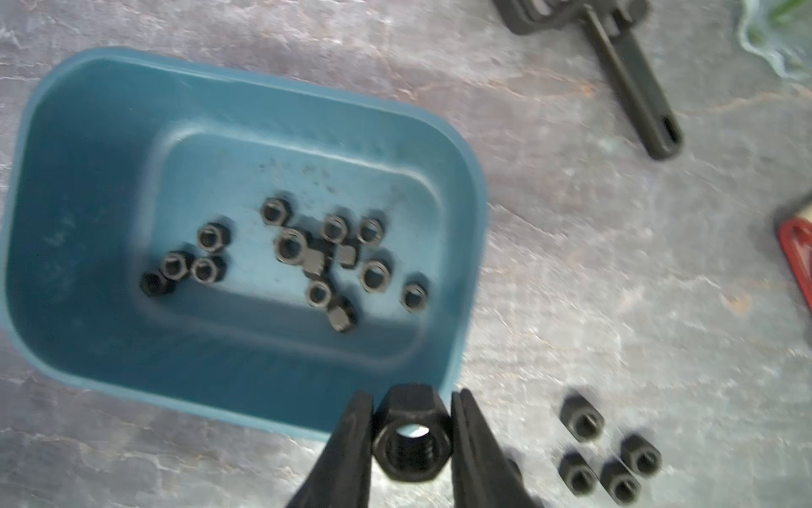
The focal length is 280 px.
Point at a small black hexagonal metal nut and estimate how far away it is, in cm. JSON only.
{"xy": [582, 418], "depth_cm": 19.9}
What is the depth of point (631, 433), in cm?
20.7
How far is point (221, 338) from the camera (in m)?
0.202
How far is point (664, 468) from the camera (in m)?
0.207
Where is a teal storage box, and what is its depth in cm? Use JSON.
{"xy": [159, 145], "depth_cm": 20.6}
